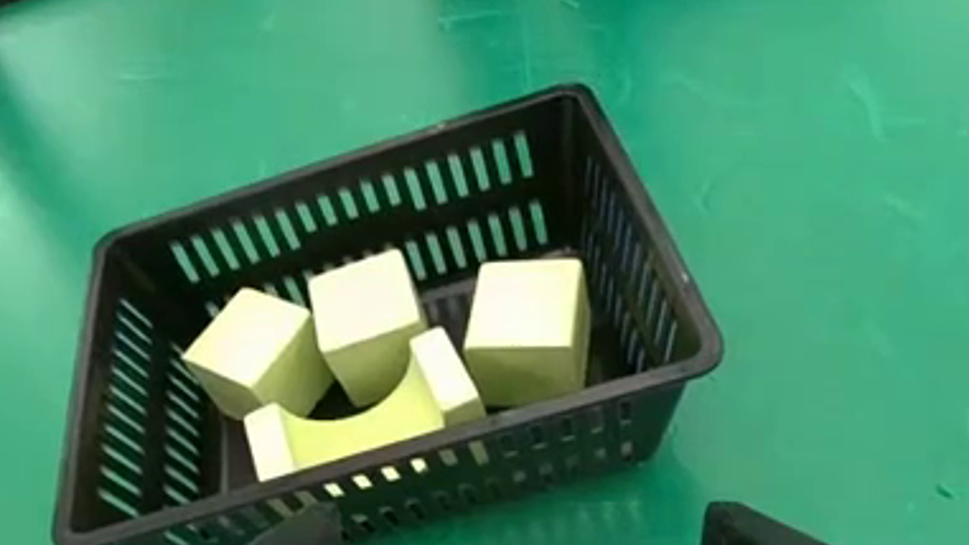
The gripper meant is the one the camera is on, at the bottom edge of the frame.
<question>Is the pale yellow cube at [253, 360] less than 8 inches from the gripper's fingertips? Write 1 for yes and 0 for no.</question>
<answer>1</answer>
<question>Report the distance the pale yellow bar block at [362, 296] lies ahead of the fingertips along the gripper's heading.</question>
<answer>About 5.1 inches, forward only.</answer>
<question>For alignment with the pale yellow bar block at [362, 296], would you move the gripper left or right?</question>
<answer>Left.</answer>
